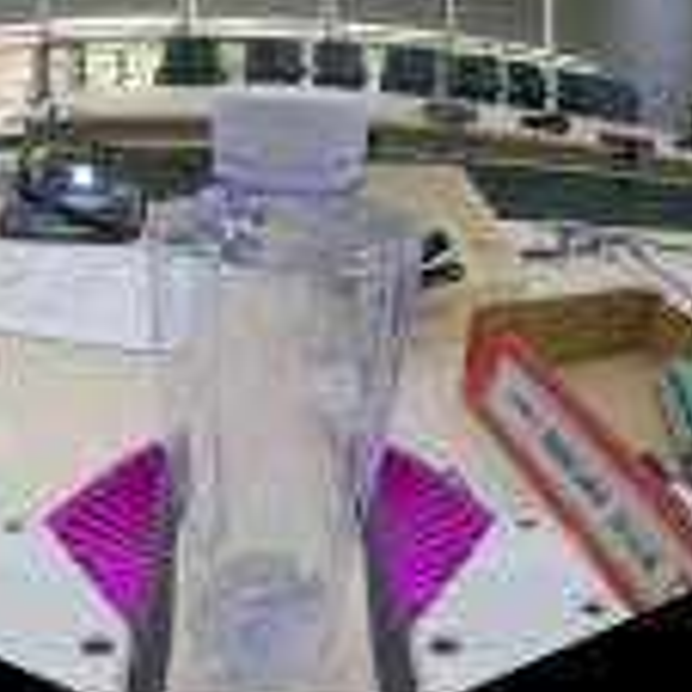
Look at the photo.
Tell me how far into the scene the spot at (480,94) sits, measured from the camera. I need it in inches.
Maybe 191.8 inches.
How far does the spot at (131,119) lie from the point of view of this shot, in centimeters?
153.5 centimeters.
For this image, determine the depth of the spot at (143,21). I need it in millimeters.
Roughly 3940 millimeters.
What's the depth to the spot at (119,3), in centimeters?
Around 377.5 centimeters.
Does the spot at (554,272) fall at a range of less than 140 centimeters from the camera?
yes
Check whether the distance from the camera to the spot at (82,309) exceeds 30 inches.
no
